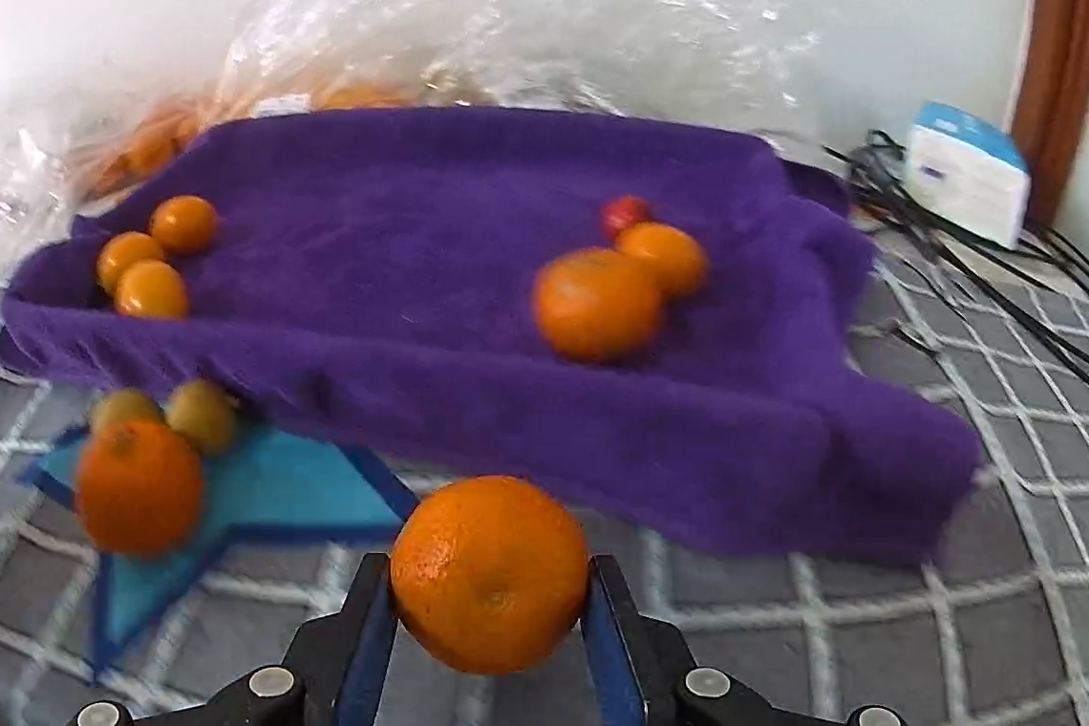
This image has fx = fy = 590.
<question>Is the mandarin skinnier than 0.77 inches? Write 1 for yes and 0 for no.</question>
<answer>0</answer>
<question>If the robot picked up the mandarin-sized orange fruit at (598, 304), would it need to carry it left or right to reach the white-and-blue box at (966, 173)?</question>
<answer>right</answer>
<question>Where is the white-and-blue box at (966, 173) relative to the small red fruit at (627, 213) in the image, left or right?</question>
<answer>right</answer>
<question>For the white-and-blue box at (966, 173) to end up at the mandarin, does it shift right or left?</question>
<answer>left</answer>
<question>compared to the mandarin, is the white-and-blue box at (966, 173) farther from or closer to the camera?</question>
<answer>farther</answer>
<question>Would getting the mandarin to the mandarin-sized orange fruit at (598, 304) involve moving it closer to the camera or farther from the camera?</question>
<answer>farther</answer>
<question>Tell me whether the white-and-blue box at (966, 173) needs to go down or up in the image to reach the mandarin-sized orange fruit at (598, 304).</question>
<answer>down</answer>
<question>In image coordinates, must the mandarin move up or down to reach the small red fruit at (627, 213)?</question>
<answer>up</answer>
